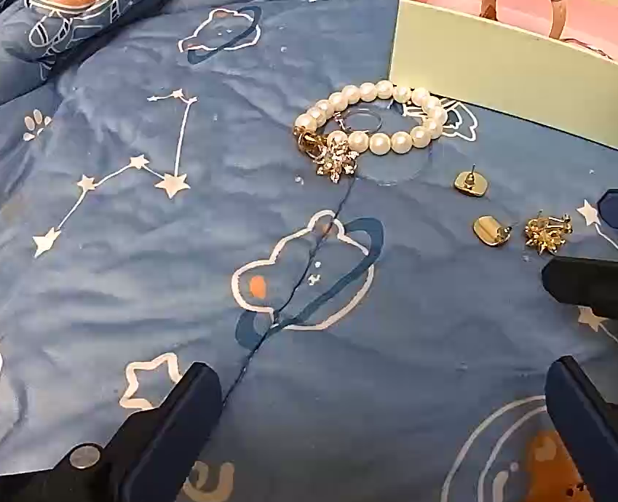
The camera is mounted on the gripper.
Operator: Which object lies further away from the lens, the surface at (x=173, y=70) or the surface at (x=153, y=281)? Reply in plain English.
Robot: I'd go with the surface at (x=173, y=70).
Operator: For this photo, is the surface at (x=554, y=92) or the surface at (x=377, y=356) closer to the camera? Reply in plain English.
Robot: Should be the surface at (x=377, y=356).
Operator: Which of these is closer to the viewer: the surface at (x=86, y=407) or the surface at (x=576, y=305)? Reply in plain English.
Robot: The closer one is the surface at (x=86, y=407).
